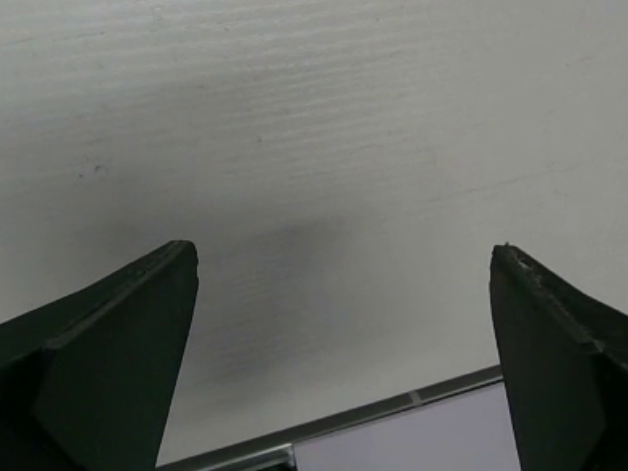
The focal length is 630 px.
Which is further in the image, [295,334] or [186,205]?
[295,334]

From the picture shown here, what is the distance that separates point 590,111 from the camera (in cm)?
25.4

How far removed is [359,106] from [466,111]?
0.146 ft

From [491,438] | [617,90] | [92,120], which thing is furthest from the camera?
[491,438]

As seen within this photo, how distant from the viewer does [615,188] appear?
0.898 feet

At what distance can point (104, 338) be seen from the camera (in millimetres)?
104

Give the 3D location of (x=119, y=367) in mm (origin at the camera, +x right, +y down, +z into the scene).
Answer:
(-32, 22, 109)

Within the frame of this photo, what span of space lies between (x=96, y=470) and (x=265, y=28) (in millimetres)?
155

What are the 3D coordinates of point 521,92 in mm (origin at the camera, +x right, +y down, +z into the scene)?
(84, -58, 244)

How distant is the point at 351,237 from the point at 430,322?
0.193 ft

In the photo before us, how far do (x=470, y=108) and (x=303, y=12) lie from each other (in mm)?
76

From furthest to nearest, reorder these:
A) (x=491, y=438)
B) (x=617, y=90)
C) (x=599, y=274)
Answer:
(x=491, y=438) > (x=599, y=274) > (x=617, y=90)

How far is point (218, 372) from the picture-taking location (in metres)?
0.267

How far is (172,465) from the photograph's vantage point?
11.07 inches

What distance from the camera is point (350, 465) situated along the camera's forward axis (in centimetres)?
30.1

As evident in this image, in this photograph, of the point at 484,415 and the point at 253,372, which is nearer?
the point at 253,372

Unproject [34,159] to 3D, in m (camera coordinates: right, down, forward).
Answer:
(-0.093, -0.026, 0.216)

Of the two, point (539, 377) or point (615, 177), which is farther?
point (615, 177)

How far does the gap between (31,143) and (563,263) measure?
0.737 feet

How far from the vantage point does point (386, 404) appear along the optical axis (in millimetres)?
294

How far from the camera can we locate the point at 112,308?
0.348ft

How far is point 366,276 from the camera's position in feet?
0.864

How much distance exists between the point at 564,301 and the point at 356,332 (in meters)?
0.175
